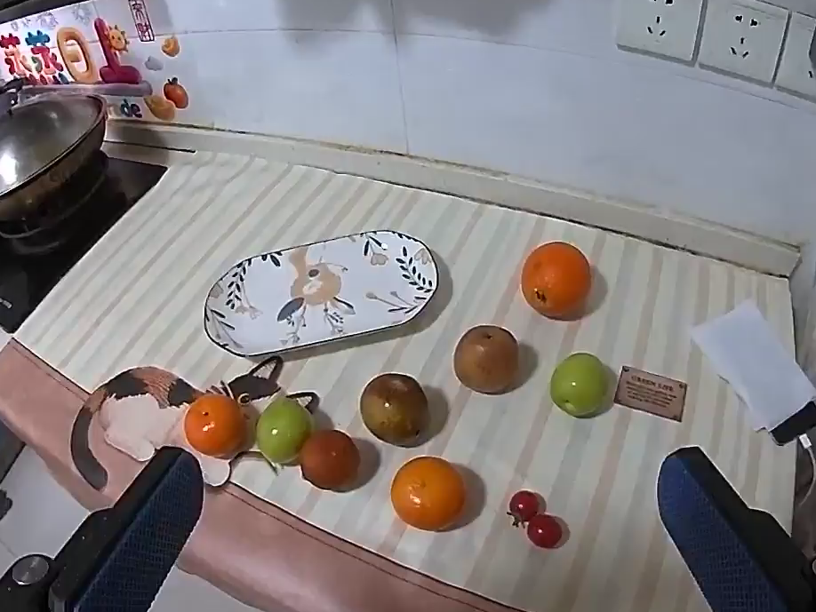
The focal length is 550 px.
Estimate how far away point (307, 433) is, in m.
0.492
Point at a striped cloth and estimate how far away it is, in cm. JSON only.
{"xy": [130, 306], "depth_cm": 66.5}
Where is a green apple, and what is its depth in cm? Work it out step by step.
Position in the image: (579, 382)
Opposite edges: (579, 353), (579, 417)
Size in the image = 417 - 353 = 64 px
Real size ≈ 6.1 cm
Distance = focal length * real size / size in the image = 550 * 6.1 / 64 = 52.4 cm
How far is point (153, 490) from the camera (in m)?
0.091
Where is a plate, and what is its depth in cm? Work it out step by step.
Position in the image: (362, 282)
Opposite edges: (205, 316), (436, 268)
Size in the image = sqrt((436 - 205)^2 + (316 - 268)^2) = 236 px
Real size ≈ 28.0 cm
Distance = focal length * real size / size in the image = 550 * 28.0 / 236 = 65.3 cm
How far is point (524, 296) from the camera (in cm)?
60.4
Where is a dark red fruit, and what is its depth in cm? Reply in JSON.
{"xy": [545, 530], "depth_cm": 42.7}
